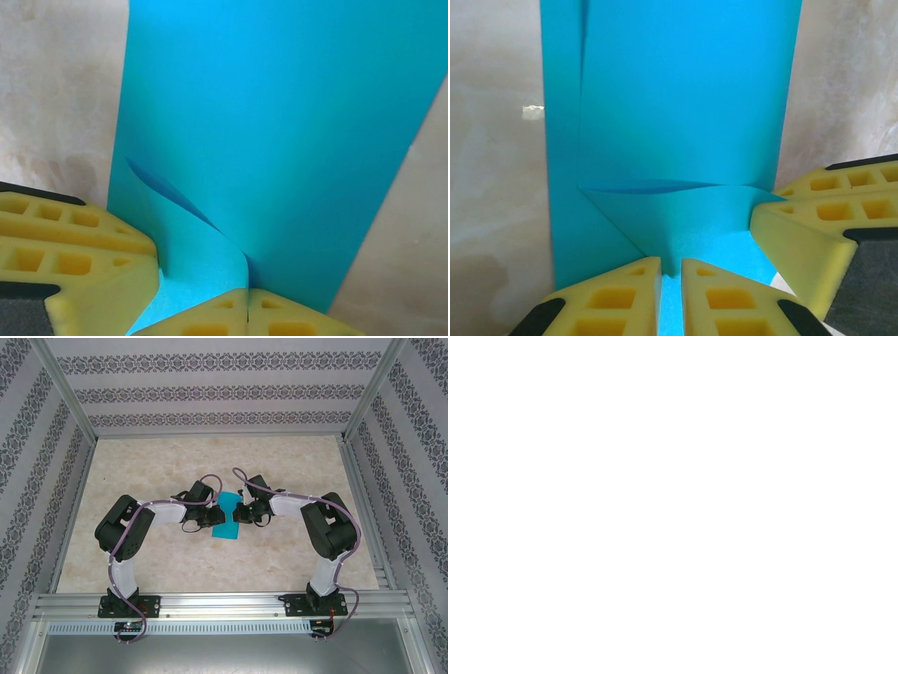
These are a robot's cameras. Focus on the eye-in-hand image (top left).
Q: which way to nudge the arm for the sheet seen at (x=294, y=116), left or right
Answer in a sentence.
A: With the gripper as reference, the sheet seen at (x=294, y=116) sits to the right.
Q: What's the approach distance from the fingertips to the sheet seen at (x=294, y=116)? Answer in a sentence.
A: Projected onto the approach axis, the distance from the fingertips to the sheet seen at (x=294, y=116) comes to 1.2 centimeters.
